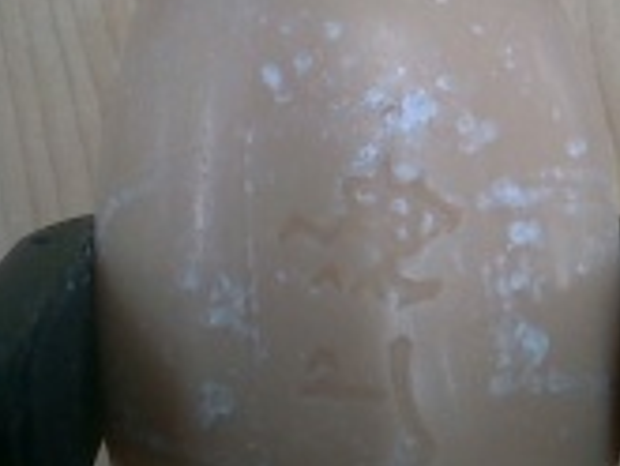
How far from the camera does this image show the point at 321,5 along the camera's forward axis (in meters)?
0.077

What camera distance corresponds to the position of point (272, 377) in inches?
2.92

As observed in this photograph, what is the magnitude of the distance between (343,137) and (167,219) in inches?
0.74

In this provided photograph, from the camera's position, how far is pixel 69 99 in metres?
0.182

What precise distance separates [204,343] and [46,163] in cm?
11.9

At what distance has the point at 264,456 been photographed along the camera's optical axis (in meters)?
0.075

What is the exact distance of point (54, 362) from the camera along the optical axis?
0.248 ft

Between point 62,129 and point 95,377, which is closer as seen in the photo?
point 95,377

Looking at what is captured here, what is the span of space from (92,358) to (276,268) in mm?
25

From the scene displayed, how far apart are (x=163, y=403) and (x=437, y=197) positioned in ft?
0.107

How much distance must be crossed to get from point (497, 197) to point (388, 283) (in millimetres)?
14

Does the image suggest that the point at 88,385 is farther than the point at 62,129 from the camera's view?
No

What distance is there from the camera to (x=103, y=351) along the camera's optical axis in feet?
0.282

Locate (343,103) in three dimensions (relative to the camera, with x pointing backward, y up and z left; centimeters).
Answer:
(-7.5, 1.2, -0.3)

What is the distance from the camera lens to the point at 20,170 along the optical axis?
0.181 m

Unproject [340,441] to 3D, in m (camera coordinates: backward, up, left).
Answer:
(-0.073, -0.019, -0.003)

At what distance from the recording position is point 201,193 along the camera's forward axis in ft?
0.252

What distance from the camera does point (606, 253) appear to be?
8.5 centimetres

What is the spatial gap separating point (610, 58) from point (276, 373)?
145 mm

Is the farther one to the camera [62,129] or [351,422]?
[62,129]

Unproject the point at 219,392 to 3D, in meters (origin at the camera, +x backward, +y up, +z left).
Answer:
(-0.076, -0.015, 0.008)
